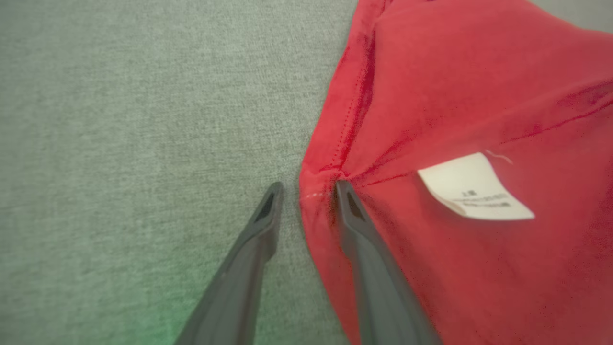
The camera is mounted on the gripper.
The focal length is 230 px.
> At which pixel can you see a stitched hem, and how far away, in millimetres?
(334, 144), 112 mm
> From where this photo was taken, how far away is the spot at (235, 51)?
123 mm
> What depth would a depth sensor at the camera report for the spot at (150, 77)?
110 mm
